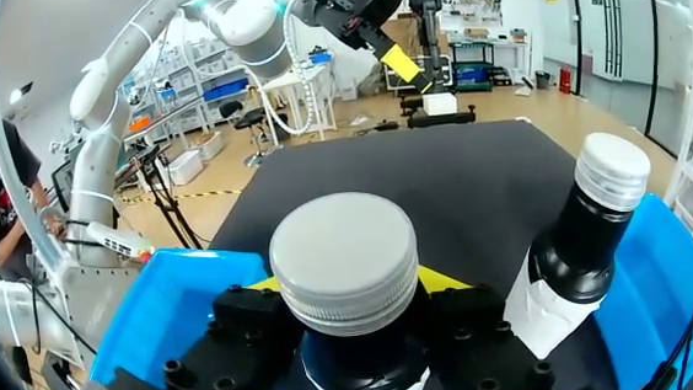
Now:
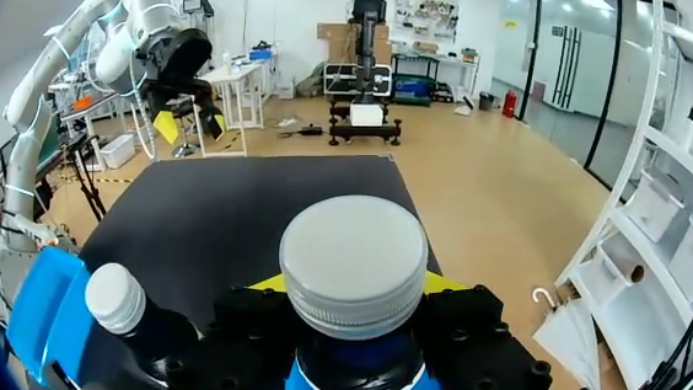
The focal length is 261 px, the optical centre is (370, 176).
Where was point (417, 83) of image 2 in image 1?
[474, 69]
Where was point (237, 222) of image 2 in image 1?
[433, 183]
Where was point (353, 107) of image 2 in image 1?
[426, 98]
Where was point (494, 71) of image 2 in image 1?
[544, 49]
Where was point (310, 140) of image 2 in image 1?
[387, 135]
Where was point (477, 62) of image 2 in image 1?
[528, 41]
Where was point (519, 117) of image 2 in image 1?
[575, 92]
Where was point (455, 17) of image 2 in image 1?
[497, 0]
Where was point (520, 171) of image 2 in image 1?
hidden
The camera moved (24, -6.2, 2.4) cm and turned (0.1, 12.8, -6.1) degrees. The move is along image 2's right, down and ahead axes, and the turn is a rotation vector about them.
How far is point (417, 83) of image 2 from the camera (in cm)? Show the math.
Match in image 1: (474, 69)
Lens distortion: too large to triangulate
Depth ~ 379.2 cm
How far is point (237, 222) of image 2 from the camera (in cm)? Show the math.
Match in image 1: (433, 183)
Lens distortion: too large to triangulate
Depth ~ 41.2 cm
